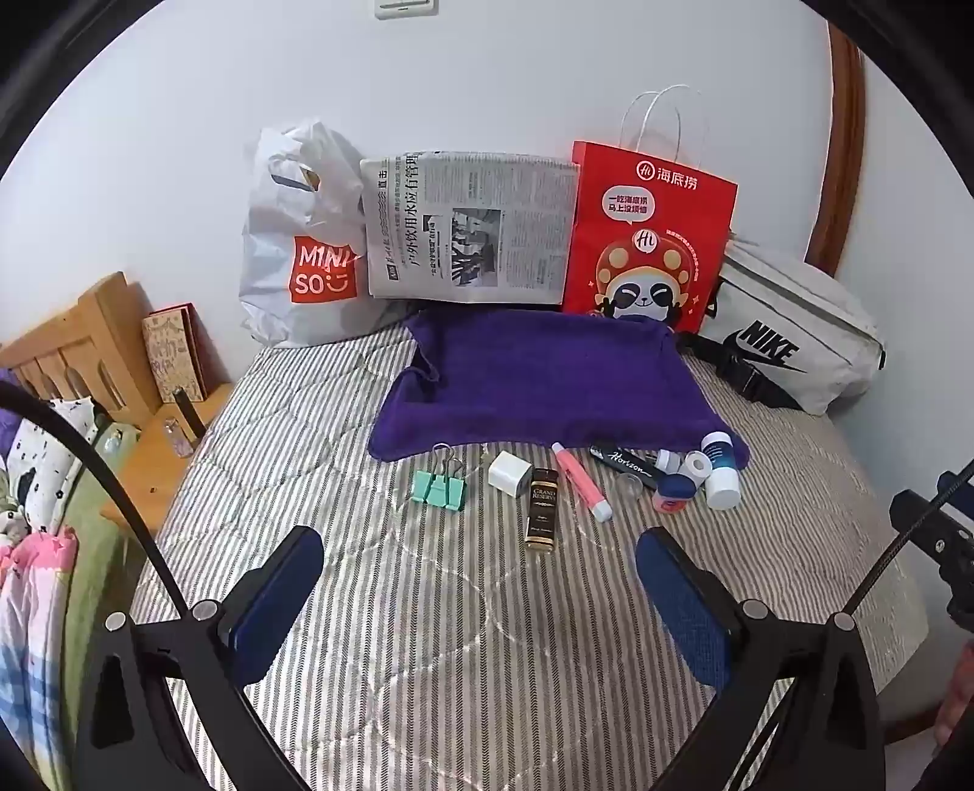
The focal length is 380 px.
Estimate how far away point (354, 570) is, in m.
0.26
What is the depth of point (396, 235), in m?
0.40
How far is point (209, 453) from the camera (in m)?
0.33
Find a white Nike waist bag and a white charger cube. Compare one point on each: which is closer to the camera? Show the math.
White Nike waist bag: at (783, 333), depth ~ 39.7 cm
White charger cube: at (509, 473), depth ~ 30.3 cm
Comparison: 30.3 < 39.7
Closer: white charger cube
